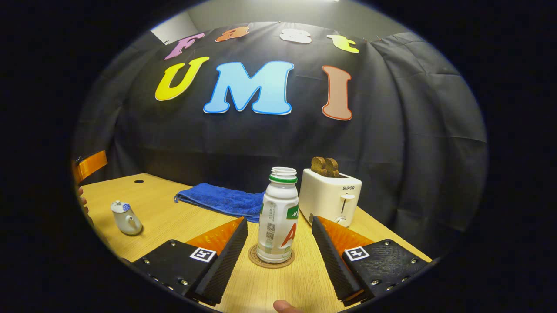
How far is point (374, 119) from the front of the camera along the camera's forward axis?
510 millimetres

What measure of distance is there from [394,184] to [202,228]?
810 mm

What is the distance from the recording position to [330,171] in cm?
38.2

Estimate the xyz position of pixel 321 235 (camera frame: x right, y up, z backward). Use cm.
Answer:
(3.9, -7.8, -10.4)

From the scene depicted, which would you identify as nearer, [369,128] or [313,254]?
[313,254]

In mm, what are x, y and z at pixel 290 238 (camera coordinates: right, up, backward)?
(18, -140, -186)

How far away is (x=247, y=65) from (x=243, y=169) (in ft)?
1.709

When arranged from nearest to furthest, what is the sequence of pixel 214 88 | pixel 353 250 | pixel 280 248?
1. pixel 353 250
2. pixel 280 248
3. pixel 214 88

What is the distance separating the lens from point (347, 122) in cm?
52.3

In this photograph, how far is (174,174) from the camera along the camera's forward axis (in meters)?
0.529

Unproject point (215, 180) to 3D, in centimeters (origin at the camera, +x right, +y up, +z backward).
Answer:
(-26.8, -9.9, -53.5)

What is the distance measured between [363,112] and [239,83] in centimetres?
56.2

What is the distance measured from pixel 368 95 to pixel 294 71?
14.87 inches

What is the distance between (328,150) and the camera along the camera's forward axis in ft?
1.749

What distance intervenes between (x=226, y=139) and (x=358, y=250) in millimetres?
533

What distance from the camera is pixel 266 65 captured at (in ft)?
1.550

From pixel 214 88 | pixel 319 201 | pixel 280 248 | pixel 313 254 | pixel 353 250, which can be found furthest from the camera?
pixel 214 88

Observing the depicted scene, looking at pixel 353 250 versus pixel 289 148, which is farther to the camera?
pixel 289 148

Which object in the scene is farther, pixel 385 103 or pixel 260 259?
pixel 385 103

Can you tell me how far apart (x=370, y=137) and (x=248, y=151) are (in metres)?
0.533

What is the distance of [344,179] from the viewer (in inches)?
12.68

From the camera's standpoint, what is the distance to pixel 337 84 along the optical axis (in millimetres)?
503

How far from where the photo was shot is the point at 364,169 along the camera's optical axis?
53.9 centimetres
